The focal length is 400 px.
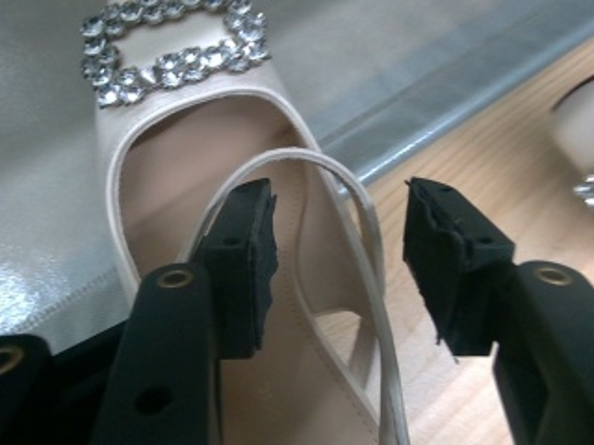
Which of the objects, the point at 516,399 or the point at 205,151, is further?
the point at 205,151

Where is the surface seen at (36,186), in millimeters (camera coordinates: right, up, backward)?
(-107, 15, -168)

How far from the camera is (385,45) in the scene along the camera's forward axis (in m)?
0.20

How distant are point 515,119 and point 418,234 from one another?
0.430 feet

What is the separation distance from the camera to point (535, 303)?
0.215ft

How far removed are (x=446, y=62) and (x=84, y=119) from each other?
0.17 m

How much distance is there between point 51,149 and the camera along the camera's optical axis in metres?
0.17

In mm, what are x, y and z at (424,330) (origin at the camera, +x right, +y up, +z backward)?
(53, -46, -167)

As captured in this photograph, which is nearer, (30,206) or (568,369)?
(568,369)

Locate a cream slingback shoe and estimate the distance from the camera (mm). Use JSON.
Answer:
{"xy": [199, 175], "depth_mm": 150}

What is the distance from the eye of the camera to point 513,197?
0.603ft

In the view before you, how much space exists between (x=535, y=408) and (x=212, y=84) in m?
0.13

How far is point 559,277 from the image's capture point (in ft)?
0.24

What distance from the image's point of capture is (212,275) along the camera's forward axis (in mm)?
79

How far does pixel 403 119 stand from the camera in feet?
0.61

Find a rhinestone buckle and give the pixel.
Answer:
(171,47)

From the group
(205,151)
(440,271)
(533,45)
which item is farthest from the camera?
(533,45)

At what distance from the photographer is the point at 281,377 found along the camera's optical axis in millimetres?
151

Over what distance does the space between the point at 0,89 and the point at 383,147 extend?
16.9 centimetres
